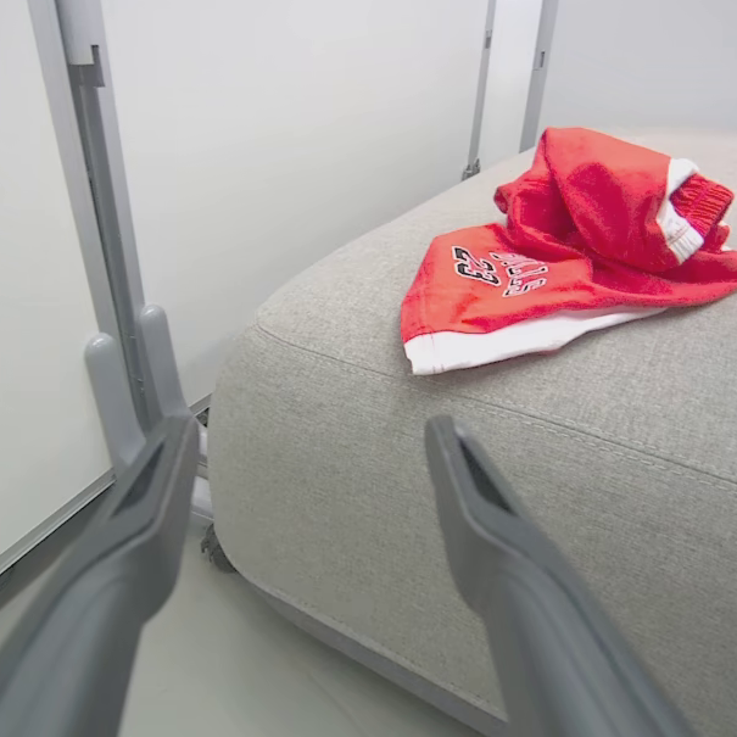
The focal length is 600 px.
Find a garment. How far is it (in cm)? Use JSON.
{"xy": [606, 251], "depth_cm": 37.2}
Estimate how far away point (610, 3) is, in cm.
113.7
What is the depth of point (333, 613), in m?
0.452
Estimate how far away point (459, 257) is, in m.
0.392
